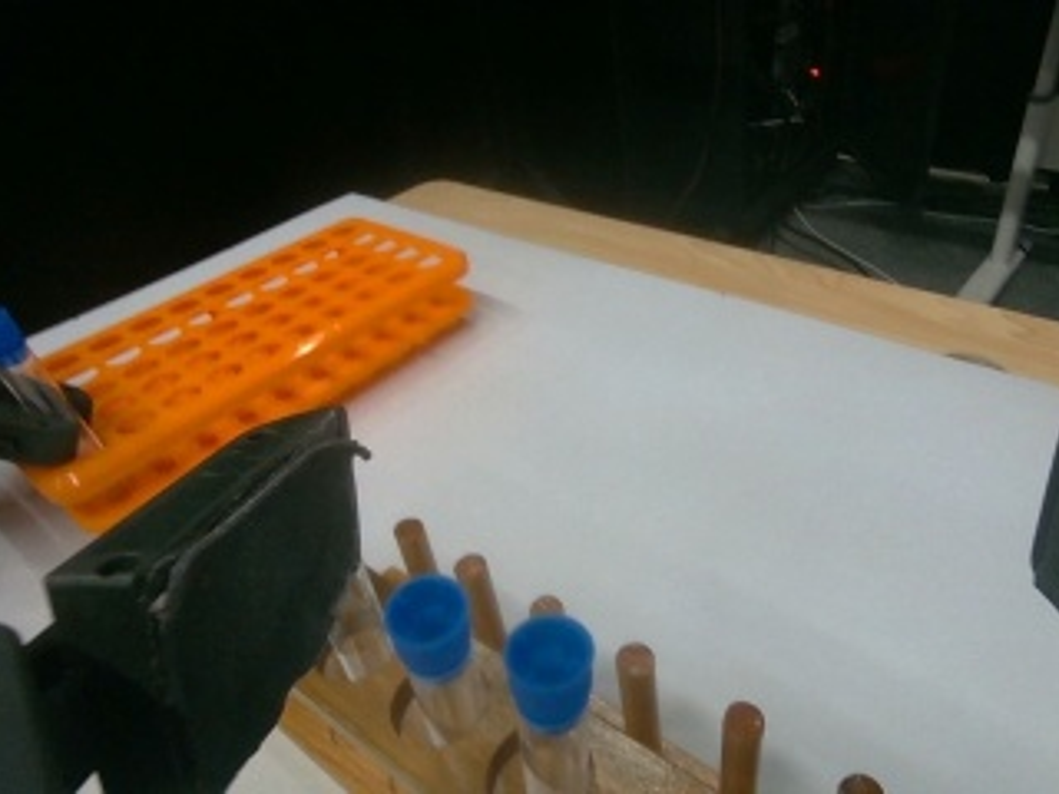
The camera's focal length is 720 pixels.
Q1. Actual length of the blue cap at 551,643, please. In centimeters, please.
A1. 2.1 centimeters

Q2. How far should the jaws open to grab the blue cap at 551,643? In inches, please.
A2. 0.6 inches

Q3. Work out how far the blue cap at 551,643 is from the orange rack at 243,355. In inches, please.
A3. 12.1 inches

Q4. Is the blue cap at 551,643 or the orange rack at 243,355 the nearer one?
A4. The blue cap

